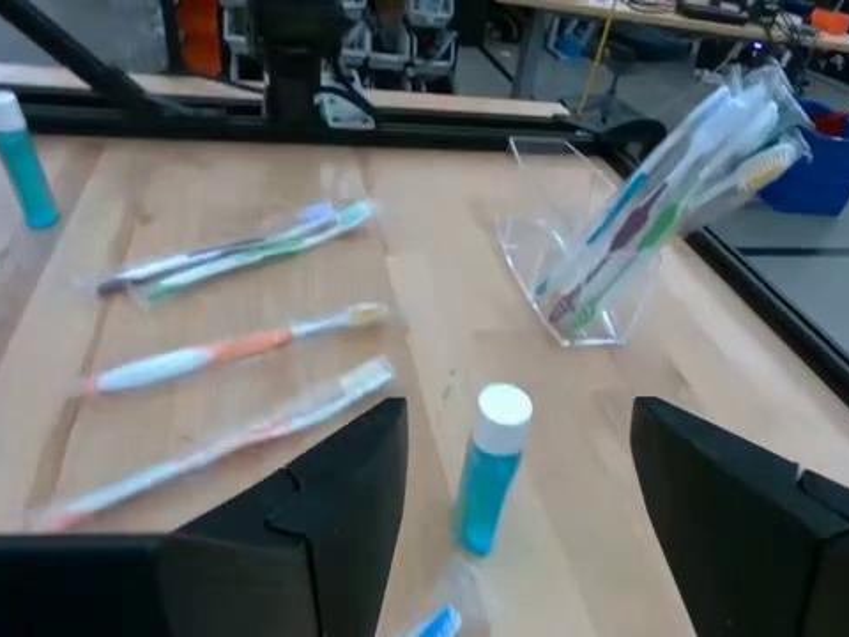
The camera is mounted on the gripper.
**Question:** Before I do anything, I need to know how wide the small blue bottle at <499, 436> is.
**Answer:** about 0.022 m

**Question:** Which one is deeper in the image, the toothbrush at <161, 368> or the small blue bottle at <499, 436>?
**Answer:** the toothbrush

